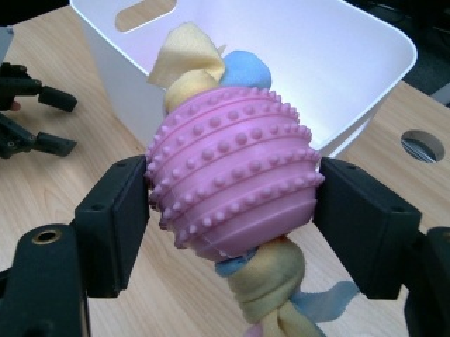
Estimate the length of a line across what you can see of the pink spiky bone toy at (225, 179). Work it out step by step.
True size ≈ 5.3 cm
Endpoints: (148, 179), (322, 180)
Apparent size = √((322 - 148)² + (180 - 179)²) = 174 px
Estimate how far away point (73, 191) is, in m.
0.326
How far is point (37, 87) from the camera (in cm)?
35.2
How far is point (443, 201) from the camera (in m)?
0.324
